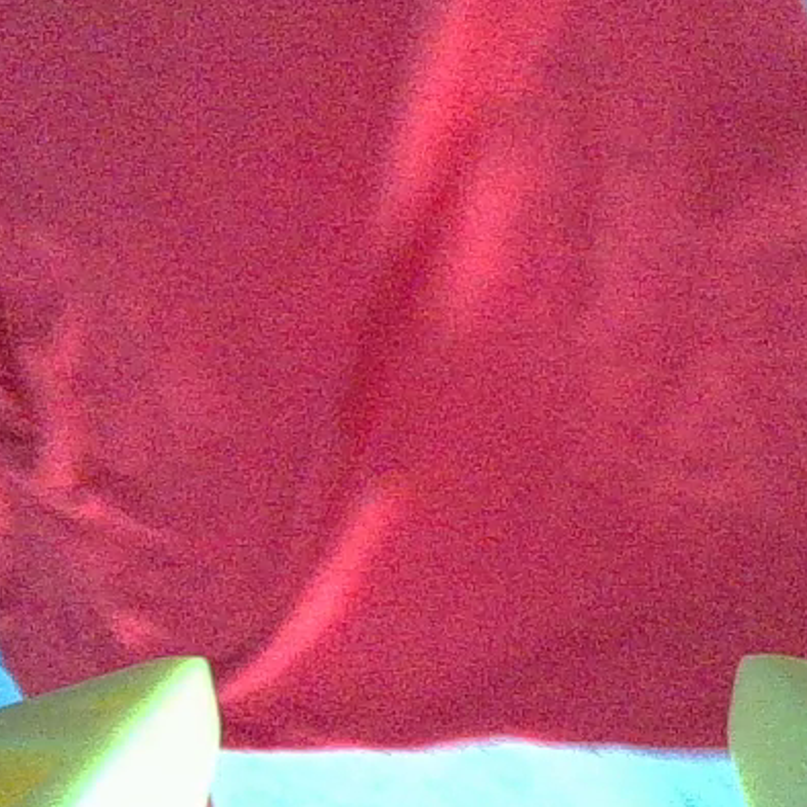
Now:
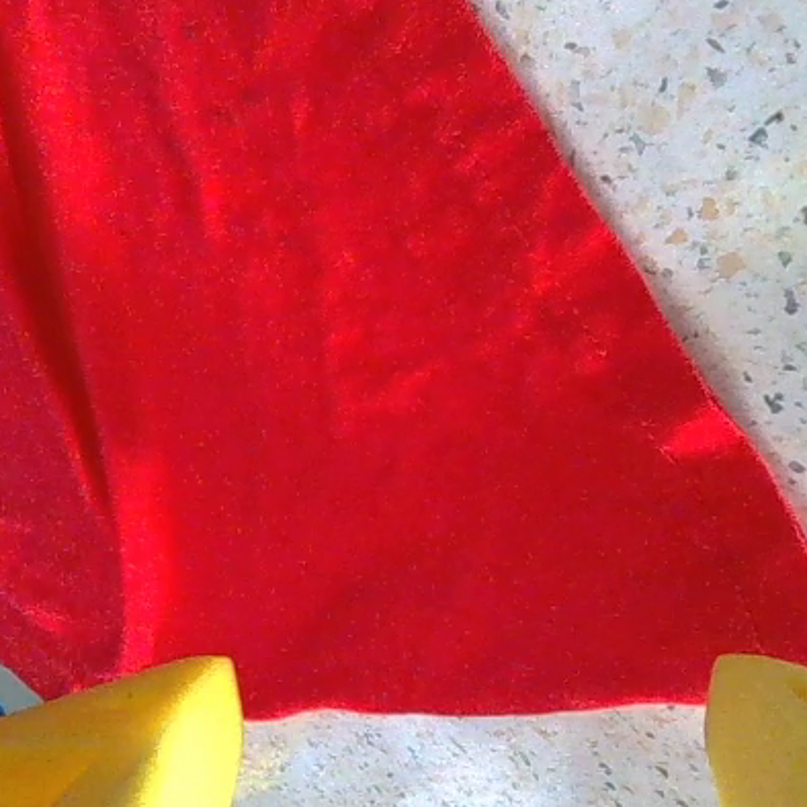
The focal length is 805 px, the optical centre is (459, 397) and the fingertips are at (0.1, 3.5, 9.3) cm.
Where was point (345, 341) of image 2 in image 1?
[679, 432]
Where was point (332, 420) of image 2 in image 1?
[632, 491]
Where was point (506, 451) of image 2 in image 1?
[799, 540]
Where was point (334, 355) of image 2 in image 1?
[663, 441]
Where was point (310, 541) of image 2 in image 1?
[552, 587]
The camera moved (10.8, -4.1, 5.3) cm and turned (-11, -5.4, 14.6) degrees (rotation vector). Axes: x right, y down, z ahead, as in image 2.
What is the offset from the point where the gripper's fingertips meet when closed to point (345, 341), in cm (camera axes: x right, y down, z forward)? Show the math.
Same point in image 1: (679, 432)
Lens distortion: small
Without the rotation = (679, 432) rotated by (11, 5.4, -14.6) degrees = (749, 207)
Disparity in x = 749 - 345 = 404 px
Pixels from centre = 749 - 459 = 290 px
Depth = (focal length * move right - pixels from centre * move ahead) / disparity = (805 * 10.8 - 290 * 5.3) / 404 = (8694 - 1537) / 404 = 7157 / 404 = 17.7 cm
Right of the camera = (x - centre x) * depth / focal length = (345 - 459) * 17.7 / 805 = -2.5 cm
Down from the camera = (y - centre y) * depth / focal length = (341 - 397) * 17.7 / 805 = -1.2 cm
Offset = (right, down, depth) - fingertips = (-2.5, -1.2, 17.7) - (0.1, 3.5, 9.3) = (-2.6, -4.7, 8.4) cm
If I closed now, would that point be between the fingertips? no
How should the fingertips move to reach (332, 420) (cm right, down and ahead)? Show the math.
Same point in image 1: (632, 491)
Lens distortion: small
Without the rotation = (632, 491) rotated by (11, 5.4, -14.6) degrees = (712, 280)
Disparity in x = 712 - 332 = 380 px
Pixels from centre = 712 - 459 = 253 px
Depth = (focal length * move right - pixels from centre * move ahead) / disparity = (805 * 10.8 - 253 * 5.3) / 380 = (8694 - 1340.9) / 380 = 7353.1 / 380 = 19.4 cm
Right of the camera = (x - centre x) * depth / focal length = (332 - 459) * 19.4 / 805 = -3.1 cm
Down from the camera = (y - centre y) * depth / focal length = (420 - 397) * 19.4 / 805 = 0.6 cm
Offset = (right, down, depth) - fingertips = (-3.1, 0.6, 19.4) - (0.1, 3.5, 9.3) = (-3.2, -2.9, 10.1) cm
If I closed now, would that point be between the fingertips? no
